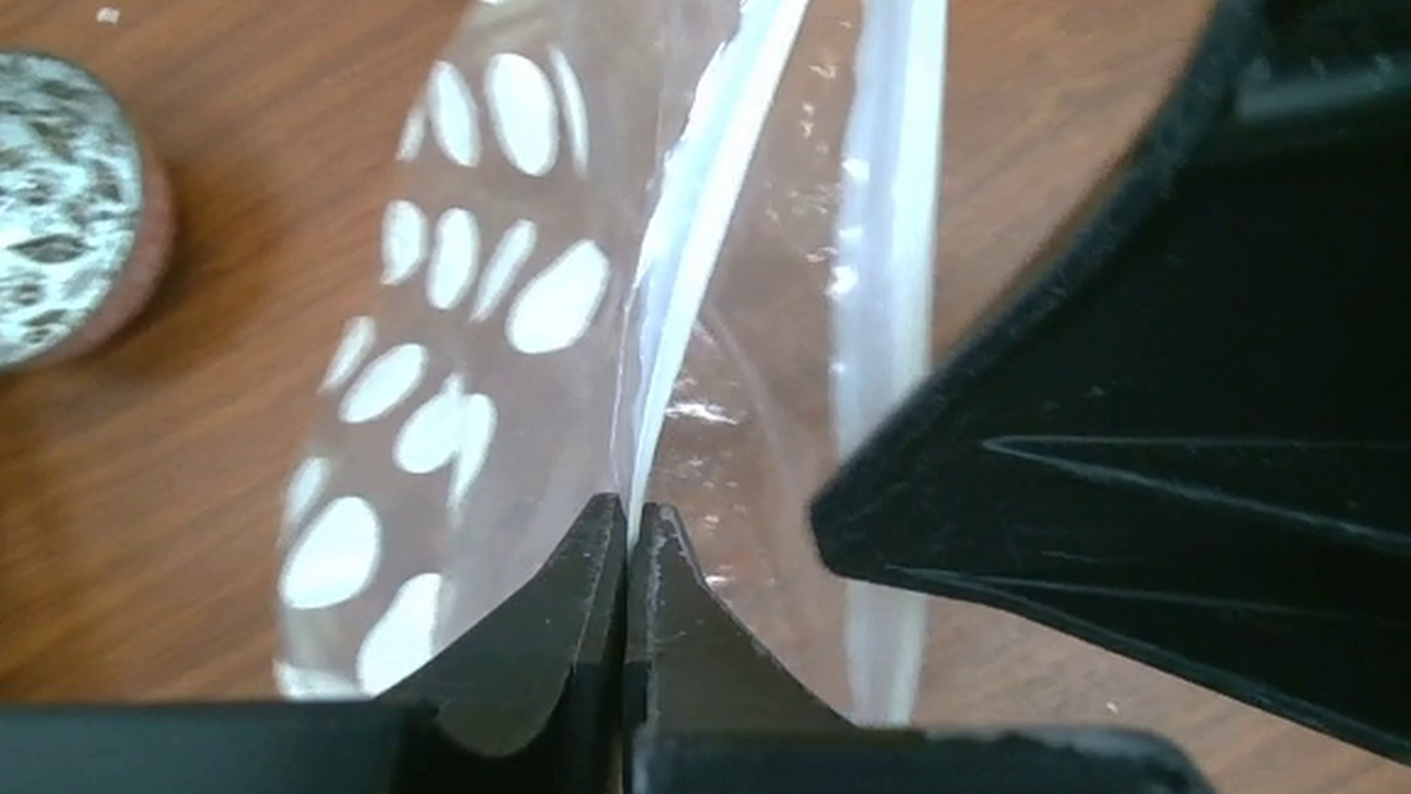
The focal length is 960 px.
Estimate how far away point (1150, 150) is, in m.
0.085
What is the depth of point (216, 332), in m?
0.369
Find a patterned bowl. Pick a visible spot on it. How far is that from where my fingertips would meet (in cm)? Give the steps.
Where the fingertips would meet: at (636, 521), depth ~ 14.8 cm
Patterned bowl: at (28, 194), depth ~ 37.1 cm
Forward = object depth - fingertip depth = 37.1 - 14.8 = 22.3 cm
Right of the fingertips ~ -25.2 cm
Down from the fingertips ~ -9.1 cm
Straight-line distance = sqrt(forward**2 + right**2 + down**2) = sqrt(22.3**2 + (-25.2)**2 + (-9.1)**2) = 34.9 cm
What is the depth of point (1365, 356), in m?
0.086
